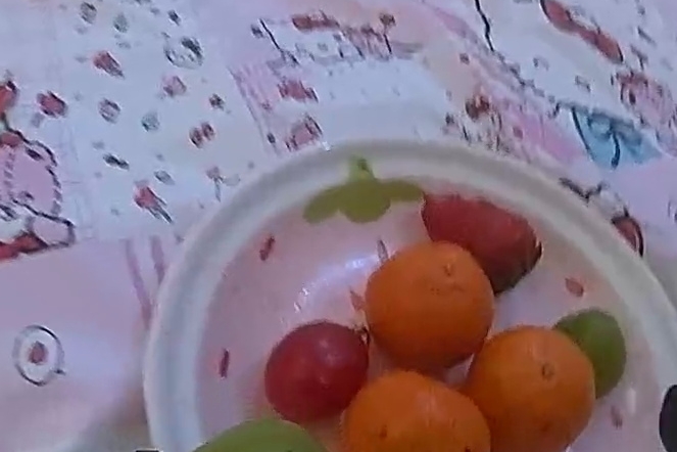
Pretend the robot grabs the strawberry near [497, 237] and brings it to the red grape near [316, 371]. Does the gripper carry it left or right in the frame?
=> left
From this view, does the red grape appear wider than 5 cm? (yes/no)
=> No.
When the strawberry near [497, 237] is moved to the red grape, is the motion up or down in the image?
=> down
